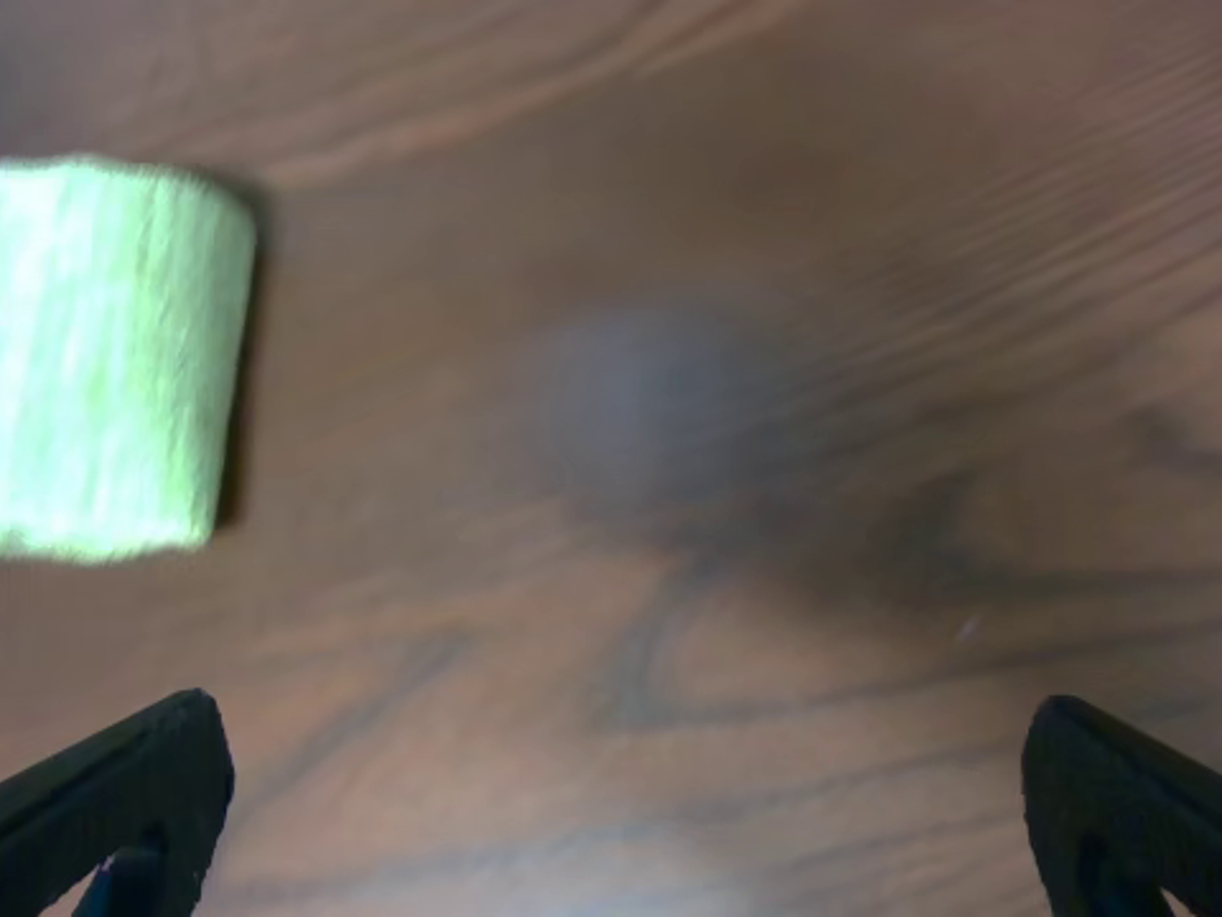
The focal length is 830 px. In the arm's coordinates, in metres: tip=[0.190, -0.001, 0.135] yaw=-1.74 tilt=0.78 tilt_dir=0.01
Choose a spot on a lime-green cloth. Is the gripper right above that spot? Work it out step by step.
Lime-green cloth: pixel (19, 398)
Spot straight below the gripper: (709, 752)
Offset right in the picture ≈ -0.219 m
Offset up in the picture ≈ 0.108 m
Picture right, in the arm's axes = (cos(yaw), sin(yaw)) = (cos(-1.74), sin(-1.74)) = (-0.168, -0.986)
Picture up, in the arm's axes = (-sin(yaw), cos(yaw)) = (0.986, -0.168)
Move = offset right · picture right + offset up · picture up = -0.219 · (-0.168, -0.986) + 0.108 · (0.986, -0.168) = (0.143, 0.198) m
Target = tip + move = (0.190, -0.001) + (0.143, 0.198) = (0.333, 0.197) m
Length of the move = √(0.143² + 0.198²) = 0.244 m
Lined up (within 0.02 m)? 0.244 ≥ 0.02, so no
